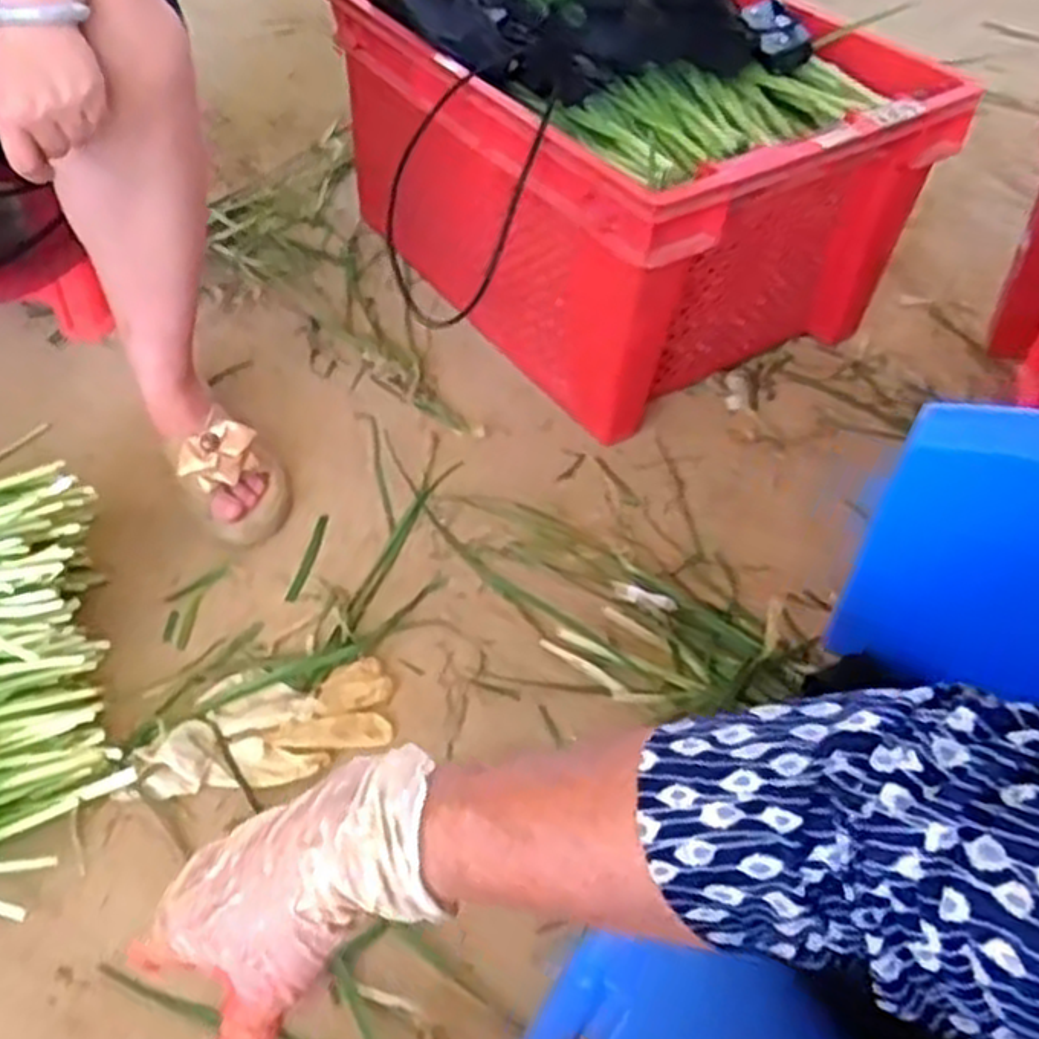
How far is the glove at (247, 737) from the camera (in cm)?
86.1
